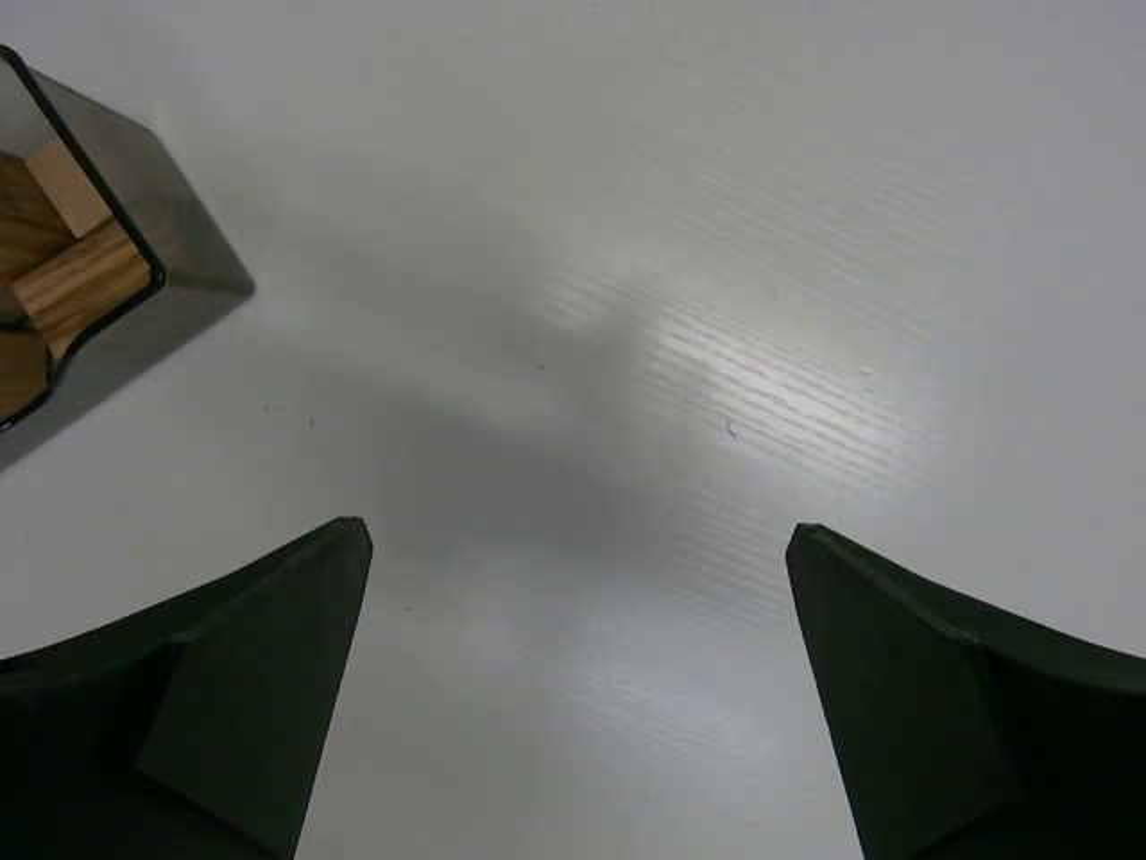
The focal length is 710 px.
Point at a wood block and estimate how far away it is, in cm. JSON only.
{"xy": [58, 171], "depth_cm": 23.3}
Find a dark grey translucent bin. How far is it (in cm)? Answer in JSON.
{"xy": [188, 276], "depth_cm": 22.7}
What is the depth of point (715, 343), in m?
0.260
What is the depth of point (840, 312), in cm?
25.7
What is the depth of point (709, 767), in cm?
28.2
